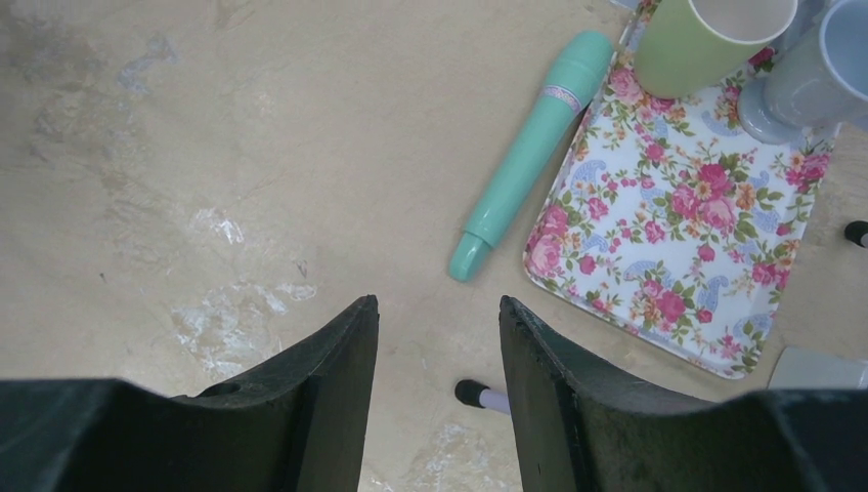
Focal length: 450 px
In the camera's view, shifting the gripper which way, left or right, would narrow the sideways gap to the green cup at <706, 41>?
Answer:
right
Which word, left or right, makes 'the pale blue cup at <819, 72> is not to the ___ of the gripper' true from the camera's view?
Answer:
left
Which side of centre would the pale blue cup at <819, 72> appear on in a copy of this photo wrongly mirrored left-to-right once, right or left?
Answer:
left
